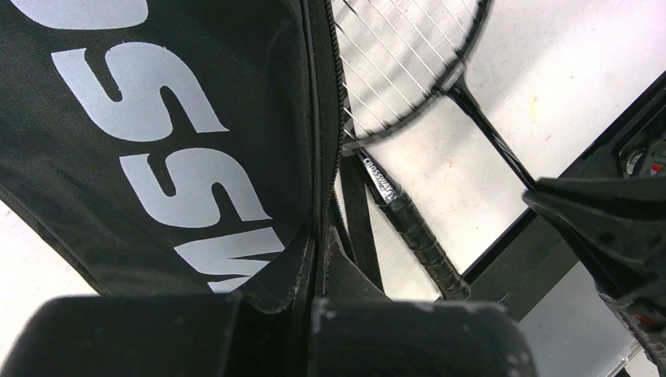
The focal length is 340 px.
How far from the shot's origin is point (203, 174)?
20.4 centimetres

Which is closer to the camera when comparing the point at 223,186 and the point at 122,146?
the point at 122,146

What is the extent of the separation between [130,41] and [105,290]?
152mm

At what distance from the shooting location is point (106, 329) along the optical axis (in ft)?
0.105

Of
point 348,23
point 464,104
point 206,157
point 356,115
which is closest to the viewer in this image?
point 206,157

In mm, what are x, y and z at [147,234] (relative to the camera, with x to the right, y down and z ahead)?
(-113, 26, 208)

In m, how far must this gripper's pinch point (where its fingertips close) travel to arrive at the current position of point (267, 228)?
0.090

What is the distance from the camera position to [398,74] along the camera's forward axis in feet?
0.811

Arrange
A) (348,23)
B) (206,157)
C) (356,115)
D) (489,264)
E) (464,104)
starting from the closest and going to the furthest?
1. (206,157)
2. (348,23)
3. (356,115)
4. (464,104)
5. (489,264)

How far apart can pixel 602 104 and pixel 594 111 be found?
0.011 metres

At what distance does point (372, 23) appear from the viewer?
226 millimetres

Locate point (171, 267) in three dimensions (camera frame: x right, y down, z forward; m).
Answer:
(-0.105, 0.049, 0.222)

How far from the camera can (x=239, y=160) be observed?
0.674 ft

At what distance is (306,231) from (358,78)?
0.472 feet

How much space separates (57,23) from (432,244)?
28.9 cm

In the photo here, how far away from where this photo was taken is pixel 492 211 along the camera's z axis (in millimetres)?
345

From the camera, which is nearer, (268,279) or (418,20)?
(268,279)

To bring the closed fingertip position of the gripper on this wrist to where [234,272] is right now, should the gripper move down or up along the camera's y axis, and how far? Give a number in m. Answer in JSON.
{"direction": "down", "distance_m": 0.039}

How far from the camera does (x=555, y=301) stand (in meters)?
0.467

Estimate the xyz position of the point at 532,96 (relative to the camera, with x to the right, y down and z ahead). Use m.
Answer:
(0.183, -0.087, 0.306)

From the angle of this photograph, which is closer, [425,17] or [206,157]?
[206,157]

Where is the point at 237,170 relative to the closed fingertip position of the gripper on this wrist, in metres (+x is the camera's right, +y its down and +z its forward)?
(-0.052, -0.031, 0.059)

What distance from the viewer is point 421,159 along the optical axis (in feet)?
0.934

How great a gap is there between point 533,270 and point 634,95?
222 millimetres

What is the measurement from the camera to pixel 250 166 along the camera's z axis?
0.683 ft

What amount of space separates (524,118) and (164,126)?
0.989ft

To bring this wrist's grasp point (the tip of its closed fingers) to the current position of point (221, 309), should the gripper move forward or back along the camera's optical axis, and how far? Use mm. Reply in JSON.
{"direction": "back", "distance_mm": 115}
